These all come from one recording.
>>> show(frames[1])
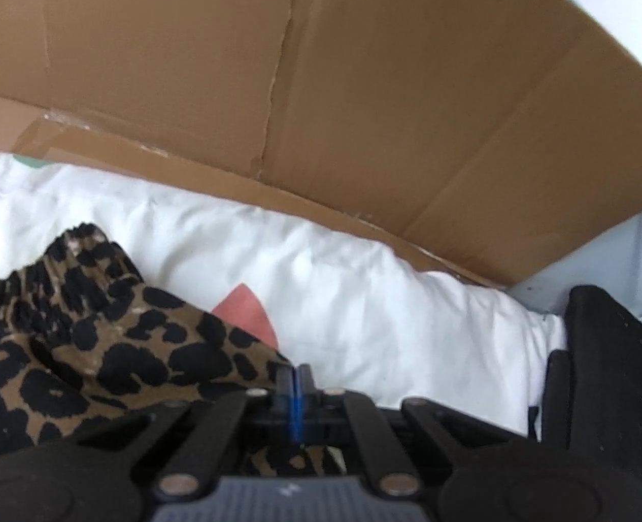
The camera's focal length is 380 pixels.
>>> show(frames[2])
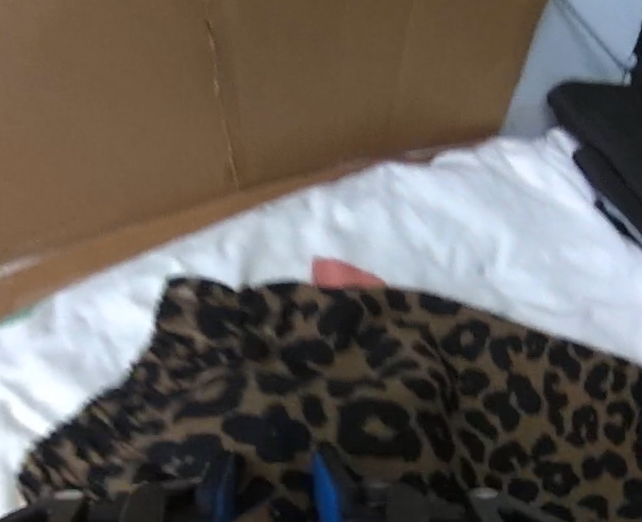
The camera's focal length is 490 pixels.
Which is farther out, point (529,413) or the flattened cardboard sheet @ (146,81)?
flattened cardboard sheet @ (146,81)

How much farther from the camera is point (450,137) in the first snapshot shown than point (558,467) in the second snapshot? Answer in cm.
5.3

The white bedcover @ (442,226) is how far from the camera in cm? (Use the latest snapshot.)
29.4

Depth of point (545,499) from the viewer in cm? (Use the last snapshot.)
17.8

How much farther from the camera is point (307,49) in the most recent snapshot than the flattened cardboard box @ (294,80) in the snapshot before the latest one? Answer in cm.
8.0

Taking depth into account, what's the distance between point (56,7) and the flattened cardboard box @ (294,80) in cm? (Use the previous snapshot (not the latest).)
21.0

